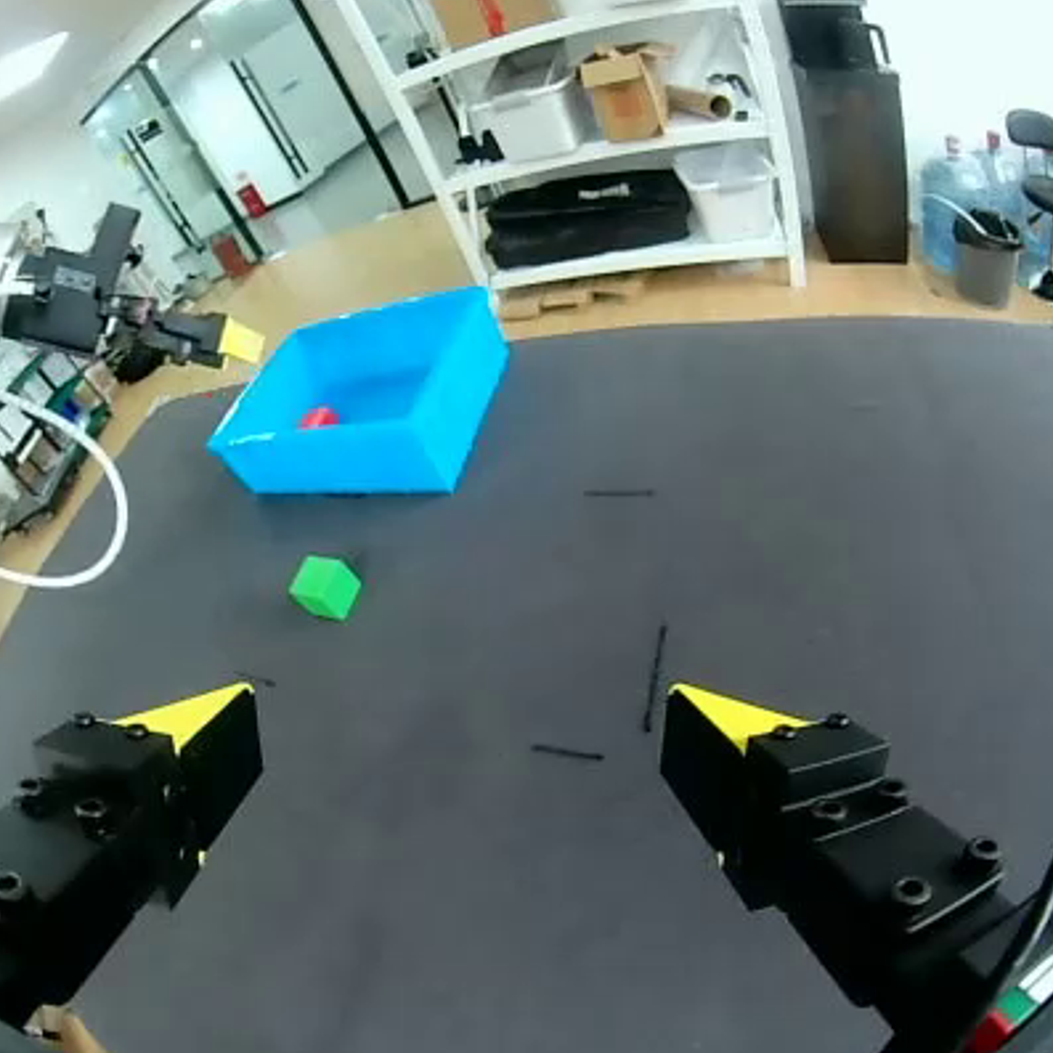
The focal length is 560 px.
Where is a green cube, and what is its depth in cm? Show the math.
Location: (324, 587)
Endpoints: (299, 569), (356, 603)
Apparent size = sqrt((356 - 299)^2 + (603 - 569)^2) = 66 px
True size: about 4.5 cm
Depth = focal length * true size / apparent size = 560 * 4.5 / 66 = 38.2 cm
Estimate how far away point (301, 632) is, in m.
0.372
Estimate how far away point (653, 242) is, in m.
1.673
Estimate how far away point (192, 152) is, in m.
3.517
